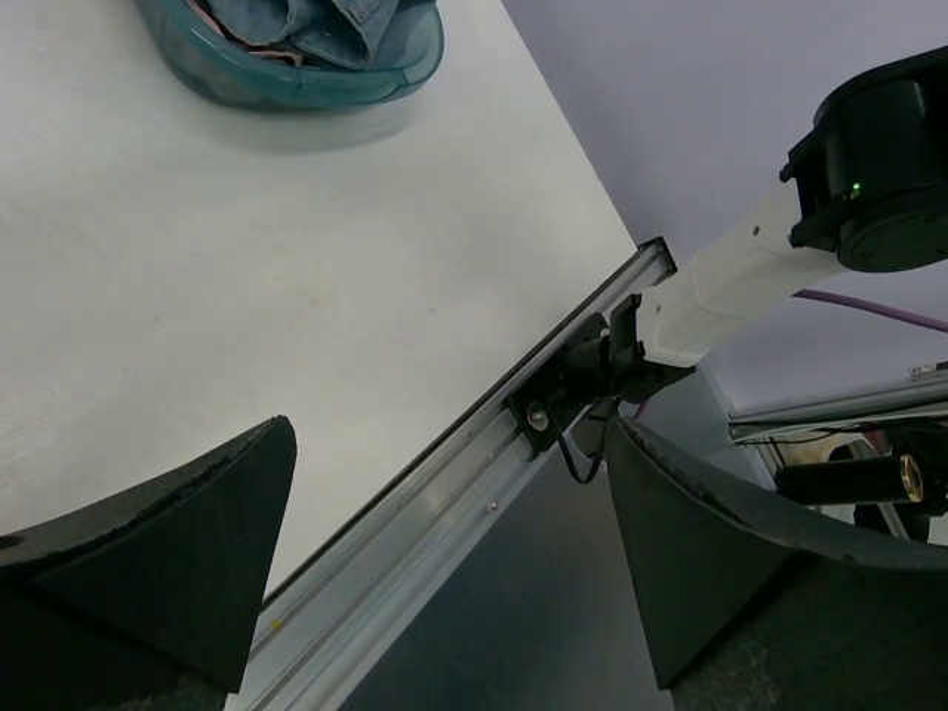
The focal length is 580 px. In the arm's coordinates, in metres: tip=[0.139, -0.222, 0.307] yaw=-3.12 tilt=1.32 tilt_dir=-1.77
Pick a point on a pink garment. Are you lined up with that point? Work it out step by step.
Pink garment: pixel (291, 58)
Spot straight below the gripper: (164, 511)
Gap right in the image: about 0.011 m
Gap up in the image: about 0.322 m
Image right, in the arm's axes = (cos(yaw), sin(yaw)) = (cos(-3.12), sin(-3.12)) = (-1.000, -0.022)
Image up, in the arm's axes = (-sin(yaw), cos(yaw)) = (0.022, -1.000)
Move = gap right * image right + gap up * image up = 0.011 * (-1.000, -0.022) + 0.322 * (0.022, -1.000) = (-0.004, -0.322) m
Target = tip + move = (0.139, -0.222) + (-0.004, -0.322) = (0.135, -0.544) m
Length of the move = sqrt((-0.004)^2 + (-0.322)^2) = 0.322 m
Lined up (within 0.02 m)? 0.322 >= 0.02, so no
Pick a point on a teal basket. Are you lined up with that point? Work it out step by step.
Teal basket: pixel (242, 80)
Spot straight below the gripper: (164, 511)
Gap right in the image: about -0.020 m (measured in the arm's xy plane; from this camera angle, the point appears right of the landing spot)
Gap up in the image: about 0.274 m
Image right, in the arm's axes = (cos(yaw), sin(yaw)) = (cos(-3.12), sin(-3.12)) = (-1.000, -0.022)
Image up, in the arm's axes = (-sin(yaw), cos(yaw)) = (0.022, -1.000)
Move = gap right * image right + gap up * image up = -0.020 * (-1.000, -0.022) + 0.274 * (0.022, -1.000) = (0.026, -0.274) m
Target = tip + move = (0.139, -0.222) + (0.026, -0.274) = (0.165, -0.496) m
Length of the move = sqrt(0.026^2 + (-0.274)^2) = 0.275 m
Lined up (within 0.02 m)? 0.275 >= 0.02, so no
